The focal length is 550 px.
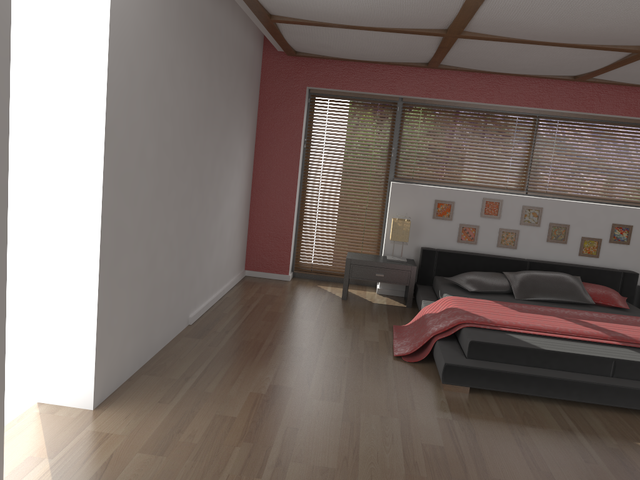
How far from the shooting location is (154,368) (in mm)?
3431

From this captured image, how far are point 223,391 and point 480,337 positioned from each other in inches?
68.0

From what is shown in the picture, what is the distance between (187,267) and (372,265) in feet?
6.70

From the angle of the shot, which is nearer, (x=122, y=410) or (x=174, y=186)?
(x=122, y=410)

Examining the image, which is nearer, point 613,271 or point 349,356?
point 349,356

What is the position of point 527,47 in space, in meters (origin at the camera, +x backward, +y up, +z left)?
(-4.18, 1.45, -1.57)

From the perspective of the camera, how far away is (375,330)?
4649mm

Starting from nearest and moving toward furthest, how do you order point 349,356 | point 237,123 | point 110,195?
point 110,195 → point 349,356 → point 237,123

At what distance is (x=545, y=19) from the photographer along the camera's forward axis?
3277mm

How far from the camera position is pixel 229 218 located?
17.1 ft

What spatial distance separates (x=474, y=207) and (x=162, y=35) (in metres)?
3.69

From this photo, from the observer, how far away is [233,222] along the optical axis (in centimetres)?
540

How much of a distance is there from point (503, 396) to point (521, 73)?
3161mm

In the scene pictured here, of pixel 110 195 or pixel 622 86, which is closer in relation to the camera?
pixel 110 195

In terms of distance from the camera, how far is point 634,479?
8.88ft

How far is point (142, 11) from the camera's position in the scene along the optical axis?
289 cm

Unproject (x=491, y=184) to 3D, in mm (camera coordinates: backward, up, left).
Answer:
(-6033, 602, -1867)

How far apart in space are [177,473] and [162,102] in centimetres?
205

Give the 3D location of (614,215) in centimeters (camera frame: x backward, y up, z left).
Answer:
(-564, 25, -300)

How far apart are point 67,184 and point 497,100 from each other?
443 cm

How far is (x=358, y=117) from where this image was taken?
6.00m

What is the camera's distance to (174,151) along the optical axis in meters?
3.58

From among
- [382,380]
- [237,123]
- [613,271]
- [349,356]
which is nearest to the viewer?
[382,380]
